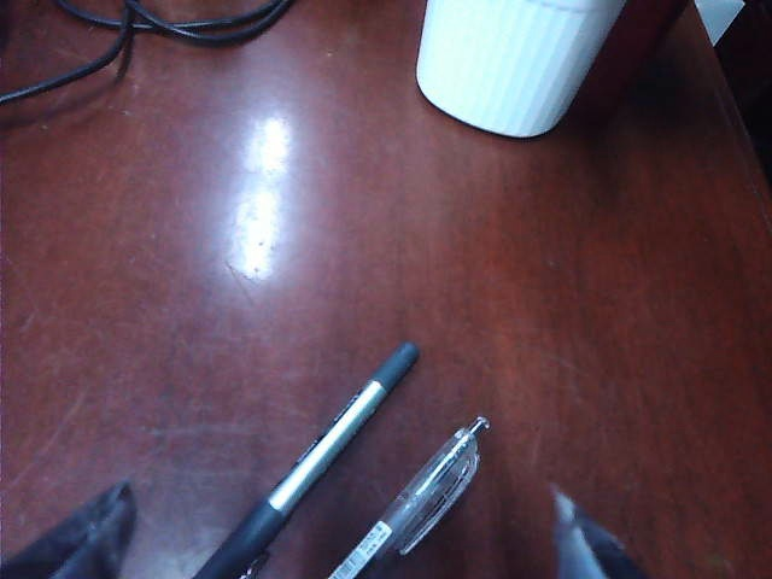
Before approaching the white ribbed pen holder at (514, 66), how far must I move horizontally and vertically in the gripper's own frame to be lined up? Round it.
Right 6 centimetres / up 5 centimetres

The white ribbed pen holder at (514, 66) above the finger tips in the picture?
Yes

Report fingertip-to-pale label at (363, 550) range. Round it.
Roughly 10 centimetres

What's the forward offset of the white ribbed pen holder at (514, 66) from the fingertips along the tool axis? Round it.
Roughly 21 centimetres

